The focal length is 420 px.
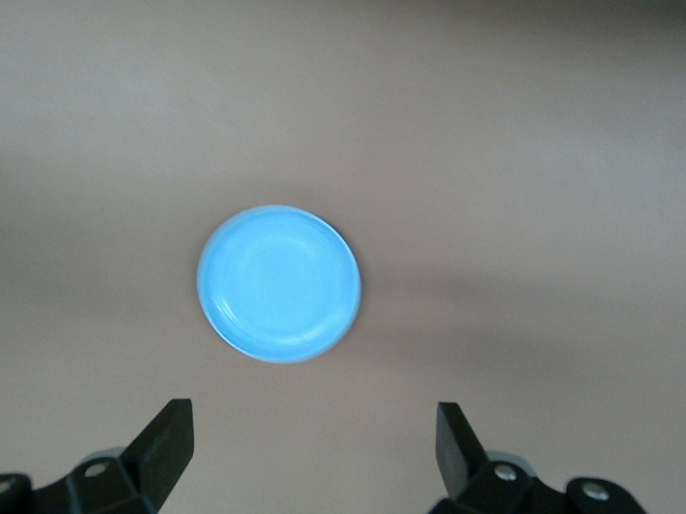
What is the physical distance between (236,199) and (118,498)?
0.448m

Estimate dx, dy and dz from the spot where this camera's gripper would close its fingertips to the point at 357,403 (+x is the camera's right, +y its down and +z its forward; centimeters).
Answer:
(2.7, 13.7, 39.9)

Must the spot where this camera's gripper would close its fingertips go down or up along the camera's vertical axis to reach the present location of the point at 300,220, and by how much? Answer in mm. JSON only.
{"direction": "up", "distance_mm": 107}

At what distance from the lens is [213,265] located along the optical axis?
51.5 centimetres

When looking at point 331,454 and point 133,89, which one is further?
point 331,454

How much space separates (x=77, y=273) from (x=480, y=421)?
1.870ft

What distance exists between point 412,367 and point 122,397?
39.4cm

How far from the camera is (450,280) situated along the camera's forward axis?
1.762ft

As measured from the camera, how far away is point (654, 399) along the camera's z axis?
565 mm

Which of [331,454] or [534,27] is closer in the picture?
[534,27]

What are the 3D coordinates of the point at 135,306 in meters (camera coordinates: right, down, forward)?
(-0.274, 0.063, 0.538)

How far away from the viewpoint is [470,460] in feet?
0.372

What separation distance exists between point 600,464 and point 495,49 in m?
0.577

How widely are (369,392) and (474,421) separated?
0.151 m

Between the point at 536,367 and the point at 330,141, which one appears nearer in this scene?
the point at 330,141

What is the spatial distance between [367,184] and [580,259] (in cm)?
29.4

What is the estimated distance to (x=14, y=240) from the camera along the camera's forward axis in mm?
521

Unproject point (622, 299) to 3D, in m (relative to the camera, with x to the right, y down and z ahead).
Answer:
(0.365, 0.054, 0.543)

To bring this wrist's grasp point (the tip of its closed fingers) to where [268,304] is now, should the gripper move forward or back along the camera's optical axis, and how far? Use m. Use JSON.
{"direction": "forward", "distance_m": 0.367}

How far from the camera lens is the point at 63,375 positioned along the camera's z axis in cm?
55.2

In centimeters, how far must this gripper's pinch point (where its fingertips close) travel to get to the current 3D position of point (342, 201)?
37.8

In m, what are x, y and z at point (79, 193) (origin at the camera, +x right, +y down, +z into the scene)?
(-0.331, -0.082, 0.512)

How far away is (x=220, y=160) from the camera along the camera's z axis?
508 millimetres

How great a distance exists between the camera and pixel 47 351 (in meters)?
0.546

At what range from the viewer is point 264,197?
0.517m
